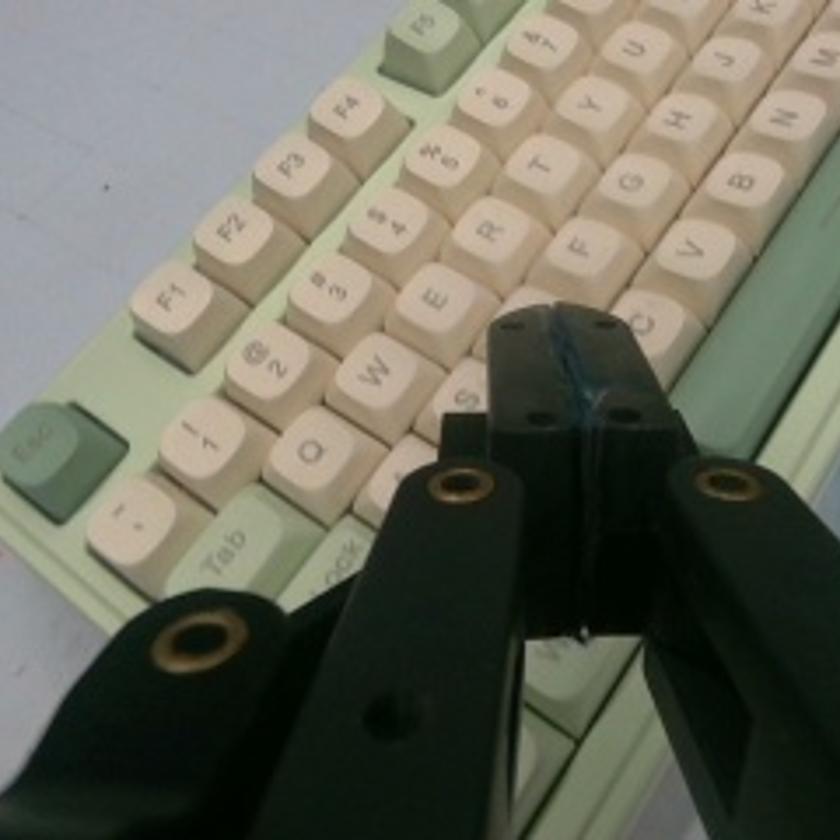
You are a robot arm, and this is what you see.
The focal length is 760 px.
quick one: does the green space bar move right or left to get to the Ctrl?
1) right 2) left
Answer: 2
The Ctrl is the target. Which way does the keyboard @ (x=705, y=166) have to move in the image to reach it, right or left?
1) right 2) left
Answer: 2
Going by the picture alone, is the keyboard @ (x=705, y=166) up or down from the green space bar? Pick one.
1) up 2) down
Answer: 1
